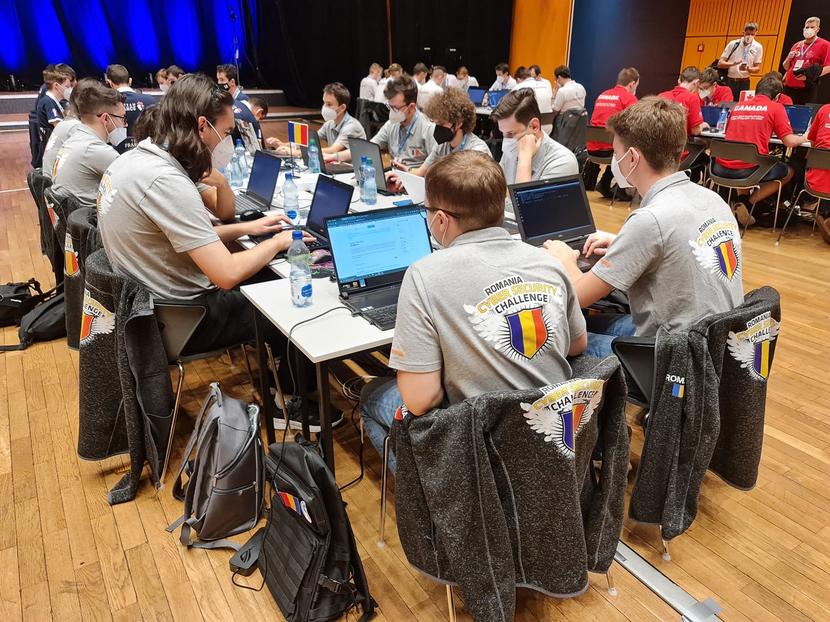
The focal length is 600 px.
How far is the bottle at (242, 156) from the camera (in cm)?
368.0
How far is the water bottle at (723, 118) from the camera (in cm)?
552.0
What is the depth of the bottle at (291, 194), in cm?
265.3
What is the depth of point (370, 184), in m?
3.004
